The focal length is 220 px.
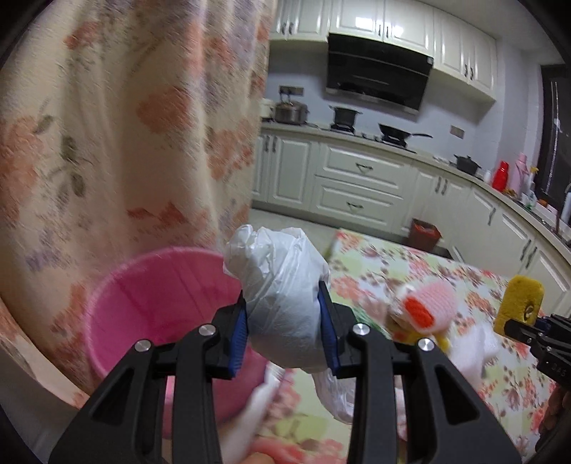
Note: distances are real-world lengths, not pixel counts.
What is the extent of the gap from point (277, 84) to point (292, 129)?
0.801 meters

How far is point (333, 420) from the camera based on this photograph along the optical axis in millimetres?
181

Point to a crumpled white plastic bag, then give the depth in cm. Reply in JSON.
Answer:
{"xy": [282, 286], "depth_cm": 9.5}

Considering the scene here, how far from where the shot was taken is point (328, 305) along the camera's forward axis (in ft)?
0.309

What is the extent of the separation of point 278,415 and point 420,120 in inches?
91.55

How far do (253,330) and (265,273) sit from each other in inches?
1.17

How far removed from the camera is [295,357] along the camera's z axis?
0.311ft

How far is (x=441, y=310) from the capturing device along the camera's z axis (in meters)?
0.213

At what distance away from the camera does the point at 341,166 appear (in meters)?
1.582

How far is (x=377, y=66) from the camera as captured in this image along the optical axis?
132.7 cm

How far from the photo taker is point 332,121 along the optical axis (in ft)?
6.193

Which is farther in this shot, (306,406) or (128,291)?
(128,291)

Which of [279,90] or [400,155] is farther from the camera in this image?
[279,90]

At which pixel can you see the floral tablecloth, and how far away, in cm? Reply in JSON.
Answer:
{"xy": [410, 264], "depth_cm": 46.5}

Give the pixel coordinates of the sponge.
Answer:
(519, 303)

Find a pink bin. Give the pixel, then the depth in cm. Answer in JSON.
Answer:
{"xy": [157, 296], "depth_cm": 31.2}

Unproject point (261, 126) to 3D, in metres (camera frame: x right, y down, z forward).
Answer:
(-0.184, -0.869, 1.607)

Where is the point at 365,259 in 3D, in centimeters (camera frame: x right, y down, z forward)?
(18.1, 5.5, 46.6)

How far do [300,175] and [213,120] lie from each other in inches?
55.72

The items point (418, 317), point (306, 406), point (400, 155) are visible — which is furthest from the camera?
point (400, 155)

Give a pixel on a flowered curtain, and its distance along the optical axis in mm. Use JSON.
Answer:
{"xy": [125, 125], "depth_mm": 195}

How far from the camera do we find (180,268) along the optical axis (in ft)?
1.040
